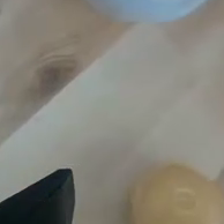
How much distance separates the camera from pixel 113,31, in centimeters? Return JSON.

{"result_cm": 19.0}

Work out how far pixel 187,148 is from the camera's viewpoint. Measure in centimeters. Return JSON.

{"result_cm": 19.4}

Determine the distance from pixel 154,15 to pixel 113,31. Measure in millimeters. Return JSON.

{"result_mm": 52}

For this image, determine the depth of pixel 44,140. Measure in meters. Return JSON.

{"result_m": 0.172}

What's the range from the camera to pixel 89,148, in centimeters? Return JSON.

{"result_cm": 17.7}

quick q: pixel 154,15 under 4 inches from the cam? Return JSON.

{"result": false}

